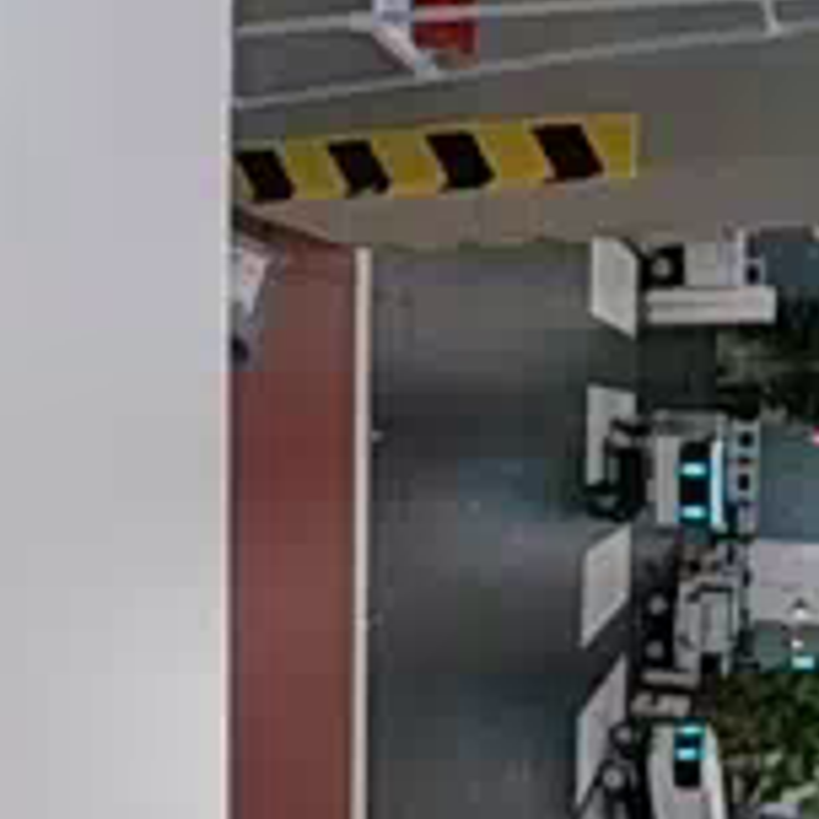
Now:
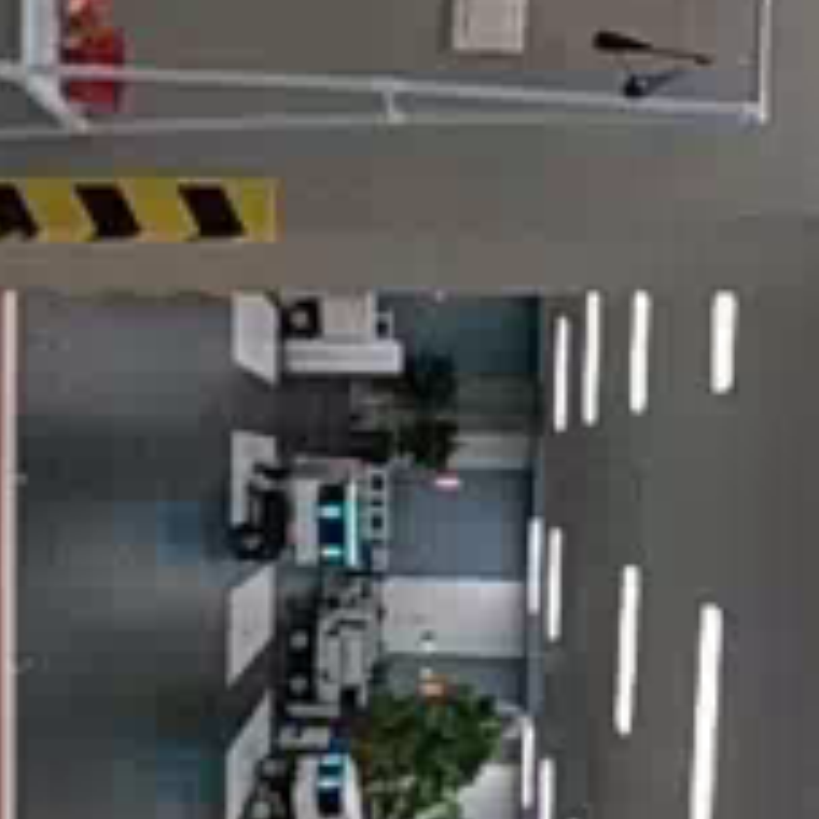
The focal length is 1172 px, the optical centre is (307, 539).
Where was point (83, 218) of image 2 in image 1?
[435, 168]
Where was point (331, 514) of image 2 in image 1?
[694, 472]
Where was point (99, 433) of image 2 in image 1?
[445, 390]
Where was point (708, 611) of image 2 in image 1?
out of view
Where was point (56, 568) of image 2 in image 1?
[407, 525]
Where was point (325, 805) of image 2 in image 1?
[683, 777]
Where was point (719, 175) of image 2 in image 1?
out of view
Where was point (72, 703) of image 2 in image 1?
[422, 660]
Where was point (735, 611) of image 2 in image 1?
out of view
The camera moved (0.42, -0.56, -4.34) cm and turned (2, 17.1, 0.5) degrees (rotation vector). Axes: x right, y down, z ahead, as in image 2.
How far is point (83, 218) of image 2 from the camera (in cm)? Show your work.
Same point in image 1: (435, 168)
Lens distortion: small
With the camera's turn undone = (435, 168) rotated by (-2, -17.1, -0.5) degrees = (79, 209)
Shift in y = 209 − 218 = -9 px, too small to triangulate
Depth ≈ 209.3 cm
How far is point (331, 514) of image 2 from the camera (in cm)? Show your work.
Same point in image 1: (694, 472)
Lens distortion: small
With the camera's turn undone = (694, 472) rotated by (-2, -17.1, -0.5) degrees = (330, 514)
Shift in x = 330 − 331 = -1 px, too small to triangulate
Depth ≈ 705.5 cm
